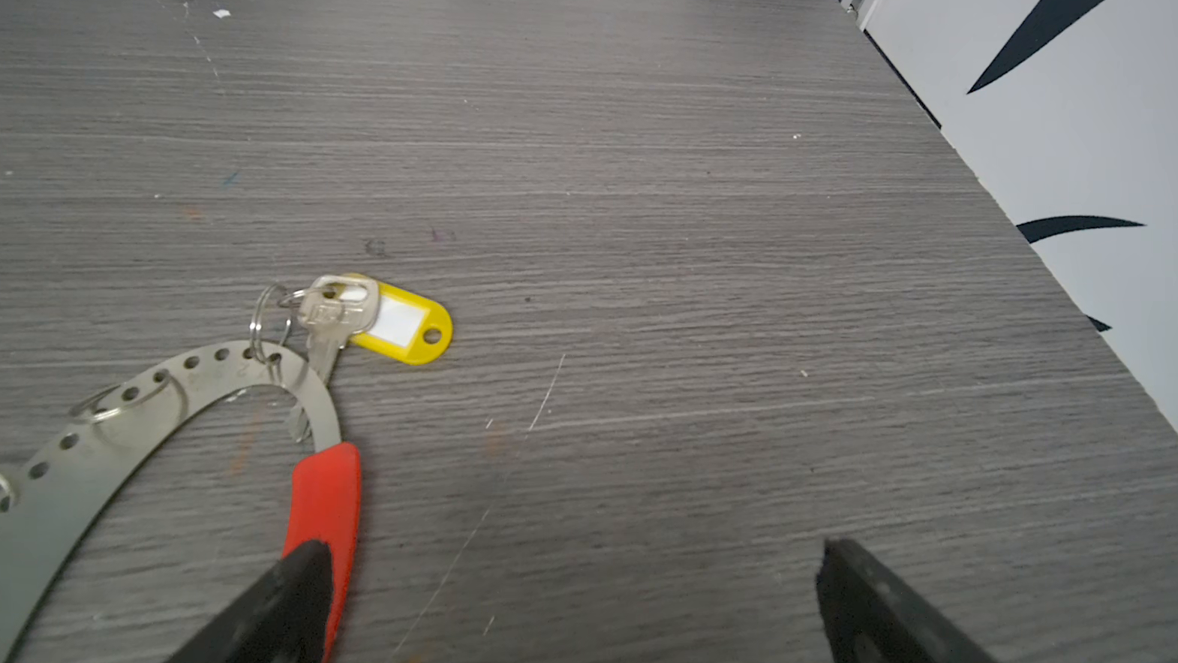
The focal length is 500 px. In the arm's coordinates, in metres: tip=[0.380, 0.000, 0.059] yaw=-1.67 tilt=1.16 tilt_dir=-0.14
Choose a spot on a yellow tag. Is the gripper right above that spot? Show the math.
Yellow tag: at (410, 335)
Where the gripper would land: (557, 610)
Error right in the image ≈ -0.053 m
Error up in the image ≈ 0.074 m
Image right, in the arm's axes = (cos(yaw), sin(yaw)) = (cos(-1.67), sin(-1.67)) = (-0.099, -0.995)
Image up, in the arm's axes = (-sin(yaw), cos(yaw)) = (0.995, -0.099)
Move = error right × image right + error up × image up = -0.053 × (-0.099, -0.995) + 0.074 × (0.995, -0.099) = (0.079, 0.045) m
Target = tip + move = (0.380, 0.000) + (0.079, 0.045) = (0.459, 0.045) m
Distance to move = √(0.079² + 0.045²) = 0.091 m
Lined up (within 0.02 m)? 0.091 ≥ 0.02, so no
